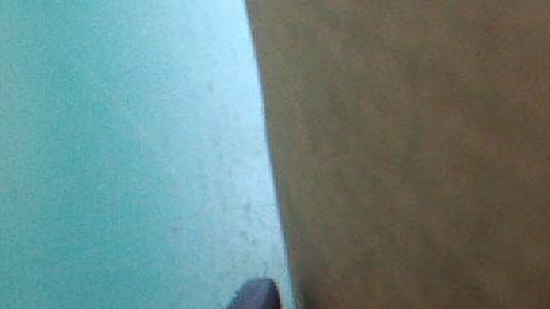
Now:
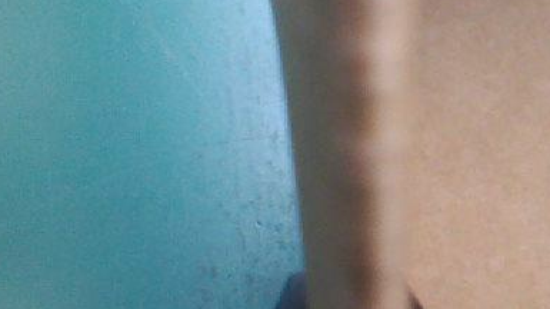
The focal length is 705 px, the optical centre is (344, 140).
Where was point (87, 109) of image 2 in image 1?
[64, 190]
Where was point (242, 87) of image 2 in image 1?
[213, 161]
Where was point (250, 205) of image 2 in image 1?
[225, 274]
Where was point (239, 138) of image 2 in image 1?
[212, 209]
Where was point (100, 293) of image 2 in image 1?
out of view
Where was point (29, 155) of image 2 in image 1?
[8, 237]
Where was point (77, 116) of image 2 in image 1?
[55, 197]
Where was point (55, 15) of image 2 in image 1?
[31, 101]
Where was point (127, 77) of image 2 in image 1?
[103, 157]
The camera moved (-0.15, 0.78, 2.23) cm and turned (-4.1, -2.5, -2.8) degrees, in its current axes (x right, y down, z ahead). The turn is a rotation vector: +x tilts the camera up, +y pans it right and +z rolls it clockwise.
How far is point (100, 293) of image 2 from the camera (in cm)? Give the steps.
Match in image 1: out of view, so can't triangulate
Depth ≈ 34.1 cm
